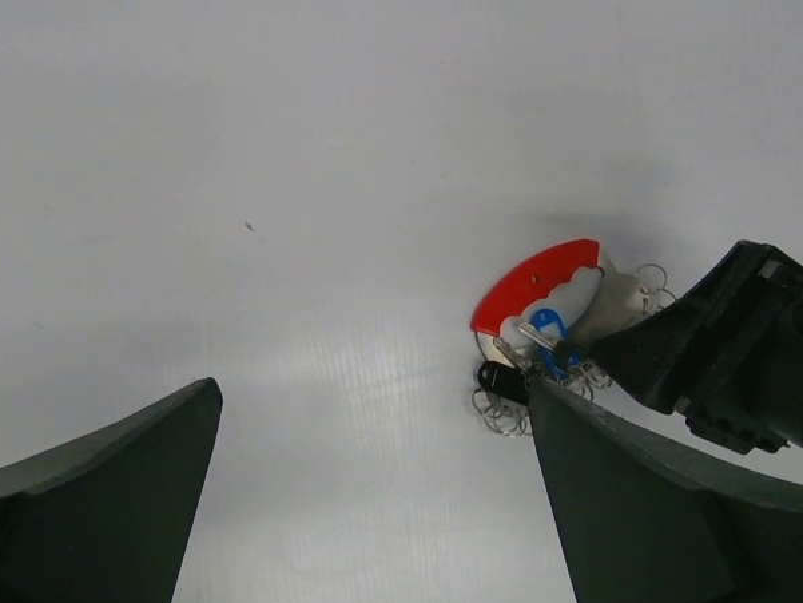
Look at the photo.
Question: Quick one: lateral offset from the jaws to the bright red curved tag?
Answer: 12.3 cm right

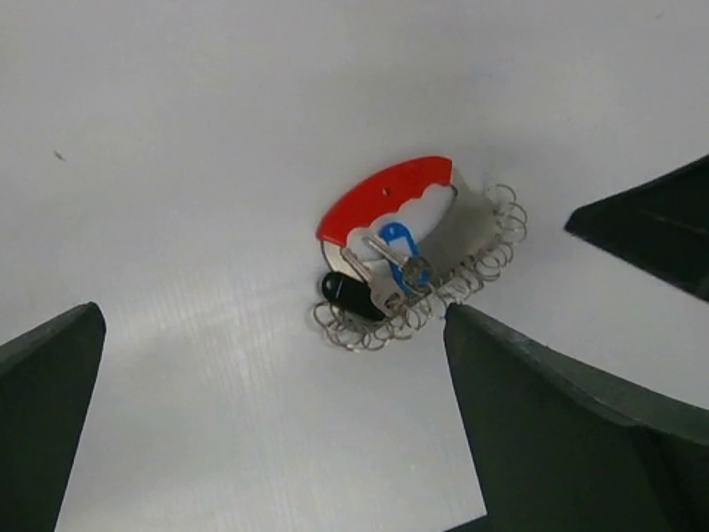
Question: Quick one: lateral offset from the jaws to the bright red curved tag?
Answer: 8.4 cm right

